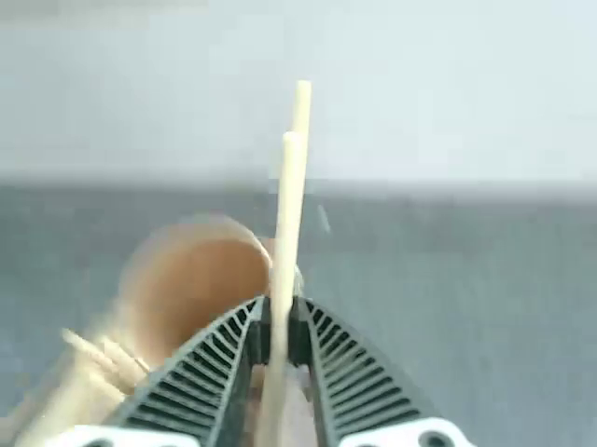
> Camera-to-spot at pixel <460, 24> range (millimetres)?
311 millimeters
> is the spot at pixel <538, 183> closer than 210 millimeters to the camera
no
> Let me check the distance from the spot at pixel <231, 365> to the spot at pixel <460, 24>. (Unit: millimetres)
308 millimeters
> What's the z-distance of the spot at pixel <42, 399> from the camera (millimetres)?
394 millimeters
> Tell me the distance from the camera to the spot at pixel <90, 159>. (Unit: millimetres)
511 millimeters
